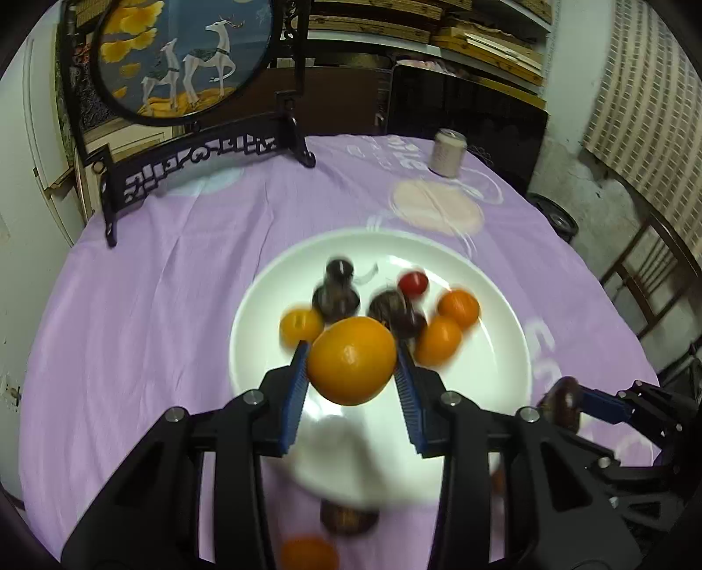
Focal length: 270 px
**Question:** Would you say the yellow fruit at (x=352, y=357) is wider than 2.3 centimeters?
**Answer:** Yes

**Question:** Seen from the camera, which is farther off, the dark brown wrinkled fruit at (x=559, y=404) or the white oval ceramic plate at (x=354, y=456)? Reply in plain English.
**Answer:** Between the white oval ceramic plate at (x=354, y=456) and the dark brown wrinkled fruit at (x=559, y=404), the one that lies farther from the camera is the white oval ceramic plate.

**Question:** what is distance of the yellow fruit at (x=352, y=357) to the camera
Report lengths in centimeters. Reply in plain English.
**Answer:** The yellow fruit at (x=352, y=357) is at a depth of 9.7 centimeters.

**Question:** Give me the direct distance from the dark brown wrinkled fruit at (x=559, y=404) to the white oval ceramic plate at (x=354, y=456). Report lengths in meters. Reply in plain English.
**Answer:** The dark brown wrinkled fruit at (x=559, y=404) and the white oval ceramic plate at (x=354, y=456) sit about 0.142 meters from each other.

